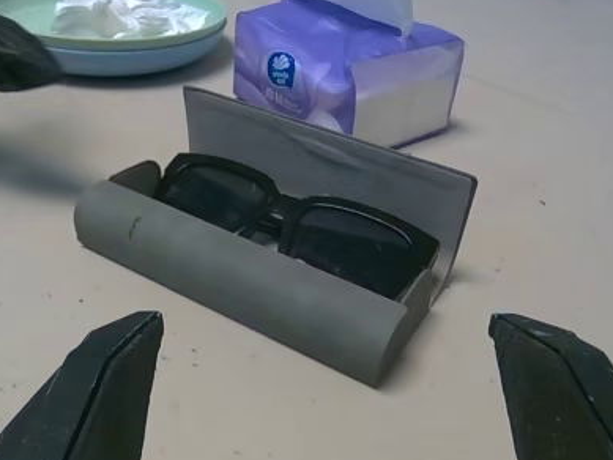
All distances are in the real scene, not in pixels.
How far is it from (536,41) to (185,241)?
0.54 m

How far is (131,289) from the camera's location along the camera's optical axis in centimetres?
25.5

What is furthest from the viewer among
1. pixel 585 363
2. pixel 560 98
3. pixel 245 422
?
pixel 560 98

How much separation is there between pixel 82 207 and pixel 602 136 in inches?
14.53

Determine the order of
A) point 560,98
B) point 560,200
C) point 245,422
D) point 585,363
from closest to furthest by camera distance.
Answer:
point 585,363
point 245,422
point 560,200
point 560,98

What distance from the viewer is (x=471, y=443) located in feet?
0.69

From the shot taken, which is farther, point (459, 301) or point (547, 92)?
point (547, 92)

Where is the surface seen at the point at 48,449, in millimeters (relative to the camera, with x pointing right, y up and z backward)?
(-34, -29, -77)

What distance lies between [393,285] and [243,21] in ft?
0.77

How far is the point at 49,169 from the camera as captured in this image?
1.081 ft

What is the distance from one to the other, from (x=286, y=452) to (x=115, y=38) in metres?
0.32

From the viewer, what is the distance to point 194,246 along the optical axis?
248mm

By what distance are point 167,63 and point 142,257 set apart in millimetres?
234

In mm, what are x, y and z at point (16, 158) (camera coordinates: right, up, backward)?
(-160, 40, -335)

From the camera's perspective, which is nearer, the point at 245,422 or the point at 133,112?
the point at 245,422

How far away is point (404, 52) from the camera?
1.220ft

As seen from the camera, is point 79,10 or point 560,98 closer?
point 79,10

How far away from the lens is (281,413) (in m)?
0.21

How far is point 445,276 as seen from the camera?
0.28 m

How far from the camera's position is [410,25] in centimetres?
37.1

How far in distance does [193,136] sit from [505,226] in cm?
17.0

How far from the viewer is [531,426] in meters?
0.10

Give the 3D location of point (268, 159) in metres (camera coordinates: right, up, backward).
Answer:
(-0.018, 0.034, -0.302)
